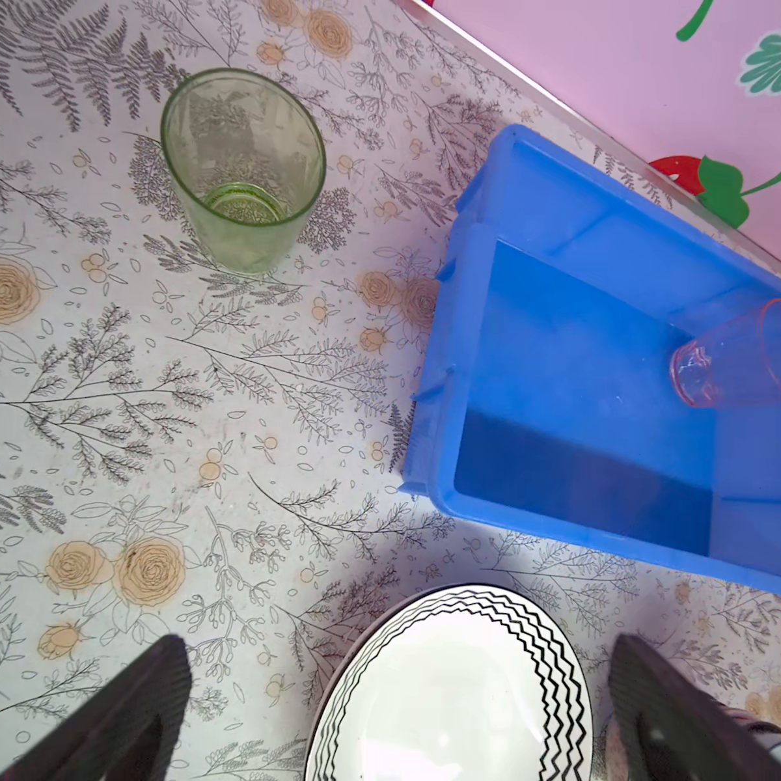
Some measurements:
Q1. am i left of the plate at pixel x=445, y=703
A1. Yes.

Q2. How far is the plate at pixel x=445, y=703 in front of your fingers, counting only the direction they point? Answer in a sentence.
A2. In the pointing direction, the distance still to close between the jaws and the plate at pixel x=445, y=703 is 131 mm.

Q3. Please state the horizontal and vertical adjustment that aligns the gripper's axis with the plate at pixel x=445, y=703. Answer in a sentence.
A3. The in-plane displacement from the gripper axis to the plate at pixel x=445, y=703 amounts to 33 mm to the right and 230 mm down.

